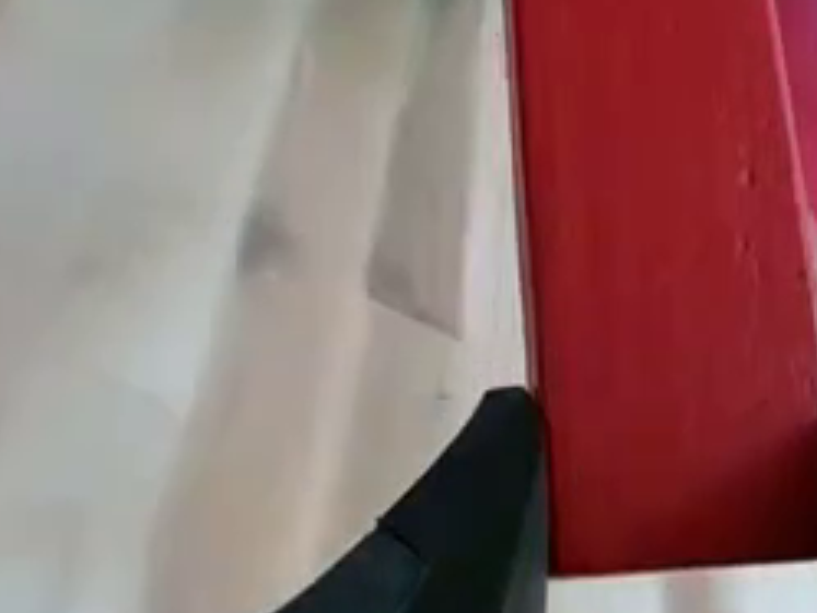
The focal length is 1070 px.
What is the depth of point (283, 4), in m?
0.38
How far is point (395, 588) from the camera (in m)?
0.07
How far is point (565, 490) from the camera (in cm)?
9.8
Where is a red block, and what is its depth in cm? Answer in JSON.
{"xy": [680, 368], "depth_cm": 10.2}
